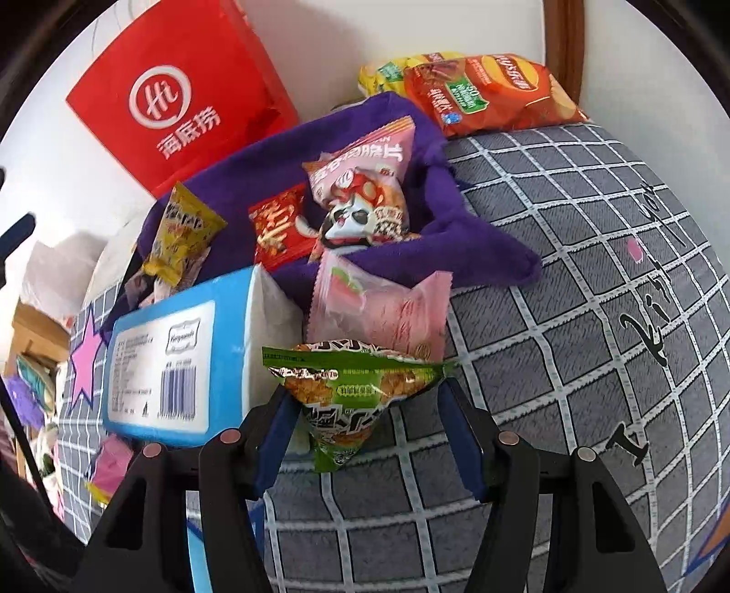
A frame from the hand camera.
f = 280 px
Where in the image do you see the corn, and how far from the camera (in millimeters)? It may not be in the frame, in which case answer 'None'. None
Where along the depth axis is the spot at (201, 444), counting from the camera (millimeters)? 95
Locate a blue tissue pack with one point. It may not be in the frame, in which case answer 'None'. (183, 351)
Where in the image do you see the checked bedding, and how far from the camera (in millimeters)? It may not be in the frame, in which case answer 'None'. (570, 329), 127 mm
